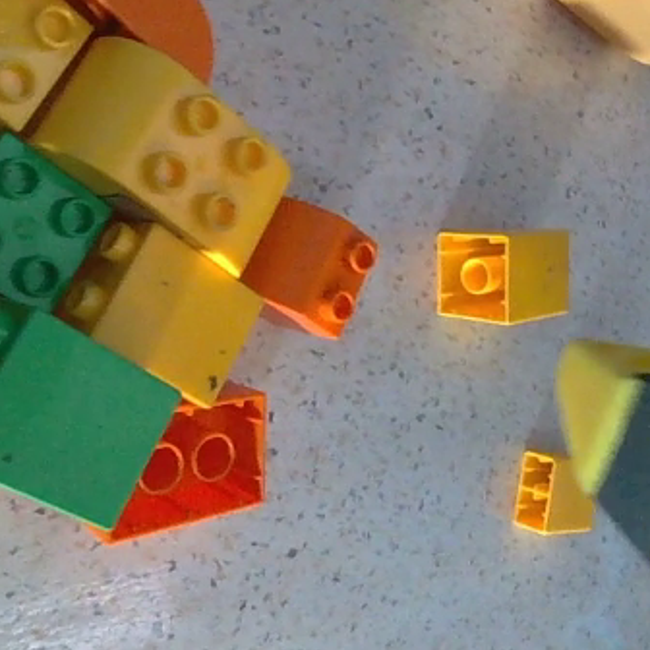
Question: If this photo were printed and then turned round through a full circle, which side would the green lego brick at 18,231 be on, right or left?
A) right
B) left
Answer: B)

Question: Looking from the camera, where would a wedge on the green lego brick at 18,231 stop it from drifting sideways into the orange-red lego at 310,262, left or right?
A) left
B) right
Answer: B)

